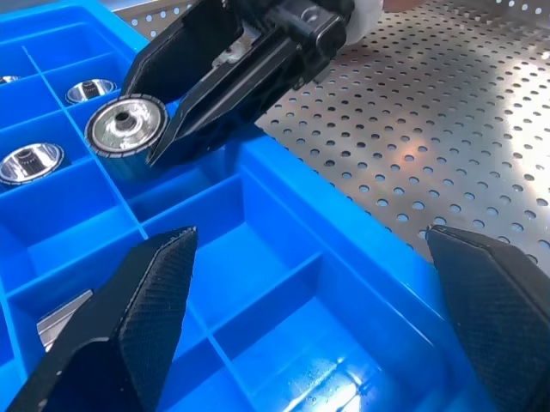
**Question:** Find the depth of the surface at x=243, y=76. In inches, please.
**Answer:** 5.3 in, roughly.

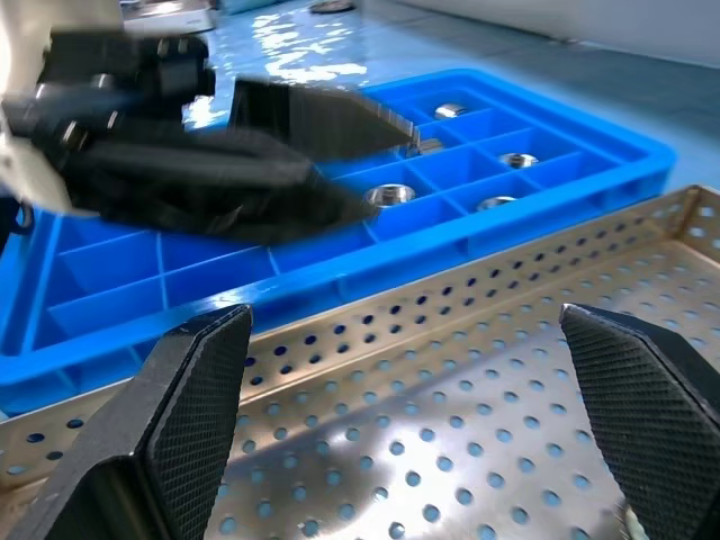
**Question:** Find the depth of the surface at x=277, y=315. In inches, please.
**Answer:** 7.8 in, roughly.

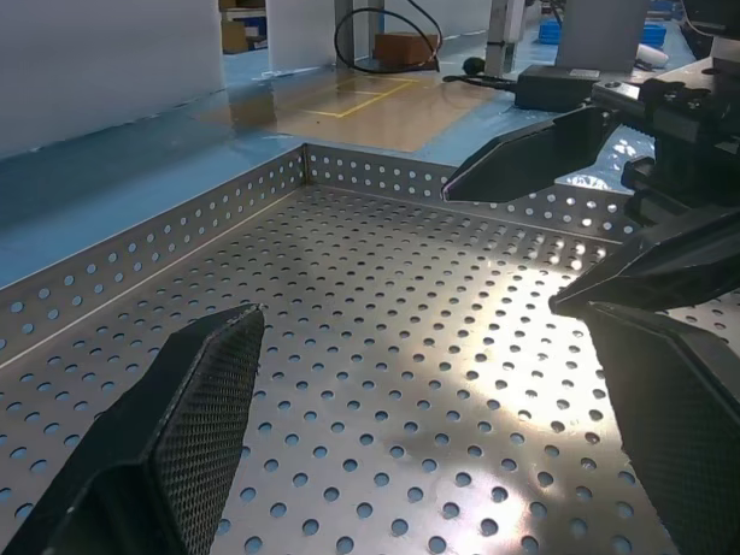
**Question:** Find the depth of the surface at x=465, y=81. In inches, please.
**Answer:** 34.3 in, roughly.

